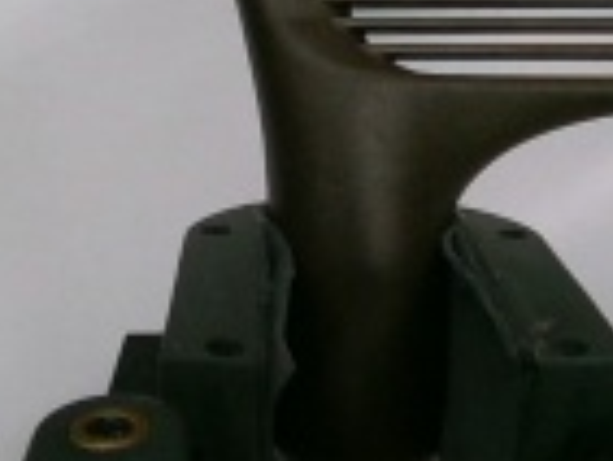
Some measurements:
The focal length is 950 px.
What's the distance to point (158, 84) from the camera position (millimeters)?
232 mm
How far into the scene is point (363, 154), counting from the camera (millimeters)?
98 mm
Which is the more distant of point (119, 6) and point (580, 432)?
point (119, 6)
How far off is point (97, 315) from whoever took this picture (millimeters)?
196 mm
